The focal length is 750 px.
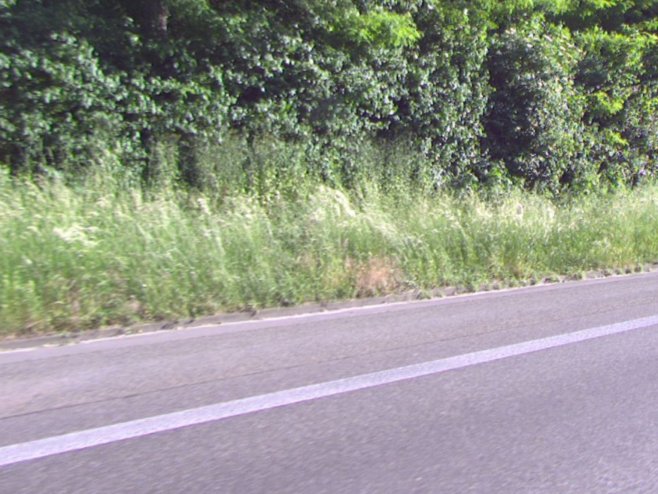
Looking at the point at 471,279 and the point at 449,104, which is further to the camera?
the point at 449,104

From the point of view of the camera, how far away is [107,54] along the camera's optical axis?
1266cm

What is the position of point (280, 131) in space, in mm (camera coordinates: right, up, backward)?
(-904, 2116, -14236)

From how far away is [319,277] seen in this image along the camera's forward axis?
31.5ft

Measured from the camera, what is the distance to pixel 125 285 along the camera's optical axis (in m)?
8.24

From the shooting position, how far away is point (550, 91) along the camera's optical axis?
17679mm

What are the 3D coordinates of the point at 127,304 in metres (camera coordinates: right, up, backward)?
(-2.11, -0.57, -8.13)

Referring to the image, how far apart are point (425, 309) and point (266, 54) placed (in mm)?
6584

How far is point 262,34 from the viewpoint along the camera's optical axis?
1541 centimetres

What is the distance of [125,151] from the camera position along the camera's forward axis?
12441 millimetres

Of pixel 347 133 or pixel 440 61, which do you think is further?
pixel 440 61

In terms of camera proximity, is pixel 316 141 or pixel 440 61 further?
pixel 440 61

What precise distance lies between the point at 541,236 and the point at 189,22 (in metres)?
7.13

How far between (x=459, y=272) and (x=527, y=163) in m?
7.80

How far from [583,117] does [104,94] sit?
1253cm

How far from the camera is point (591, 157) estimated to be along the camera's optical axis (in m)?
19.8

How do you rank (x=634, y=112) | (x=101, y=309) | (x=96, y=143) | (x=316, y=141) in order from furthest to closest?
(x=634, y=112)
(x=316, y=141)
(x=96, y=143)
(x=101, y=309)

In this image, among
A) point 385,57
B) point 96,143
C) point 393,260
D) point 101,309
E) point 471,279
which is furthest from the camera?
point 385,57

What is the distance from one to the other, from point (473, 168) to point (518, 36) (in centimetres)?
345

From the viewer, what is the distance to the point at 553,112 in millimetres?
17979

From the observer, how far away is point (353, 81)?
48.7ft

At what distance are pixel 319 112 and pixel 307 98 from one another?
37cm

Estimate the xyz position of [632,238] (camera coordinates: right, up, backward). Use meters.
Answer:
(5.69, 0.14, -13.63)
